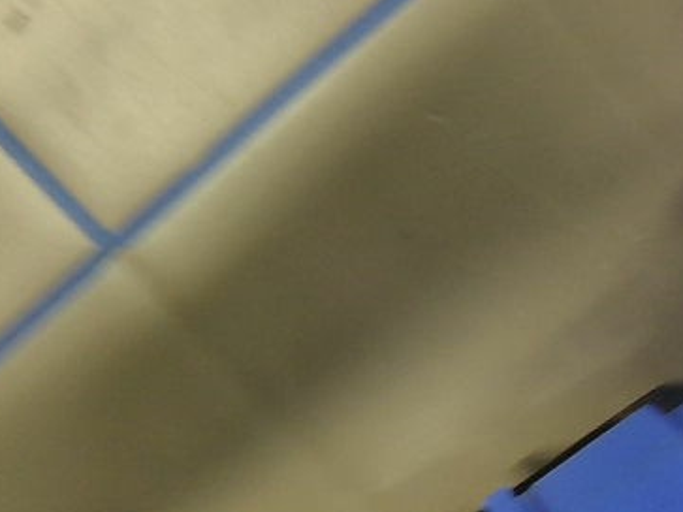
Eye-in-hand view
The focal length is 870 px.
What's the 3D distance pixel (x=633, y=198) to pixel (x=132, y=511)? [mm] 294mm
How far back from the lens is pixel (x=375, y=371)? [mm] 425mm
Straight-line distance, pixel (x=239, y=236) to pixel (x=175, y=206)? [mm] 32mm
Where along the depth axis is pixel (x=569, y=172), counting from the camera? [mm] 395mm
